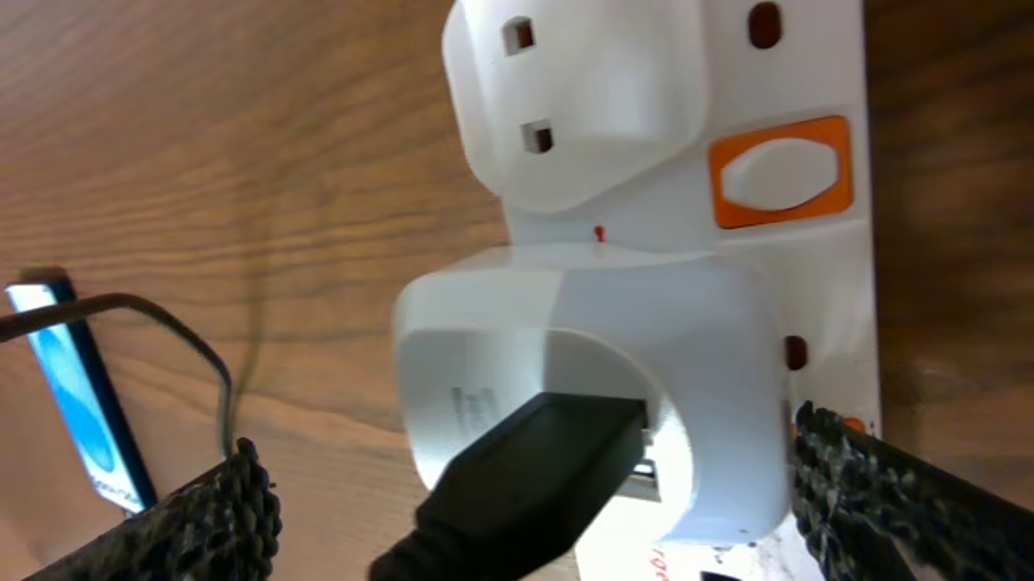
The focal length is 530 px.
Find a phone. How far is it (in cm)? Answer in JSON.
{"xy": [62, 344], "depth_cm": 30.7}
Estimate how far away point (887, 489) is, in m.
0.07
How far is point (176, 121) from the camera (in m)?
0.20
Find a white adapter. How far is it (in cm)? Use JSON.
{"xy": [663, 113], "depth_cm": 8.6}
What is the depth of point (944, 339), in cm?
9.9
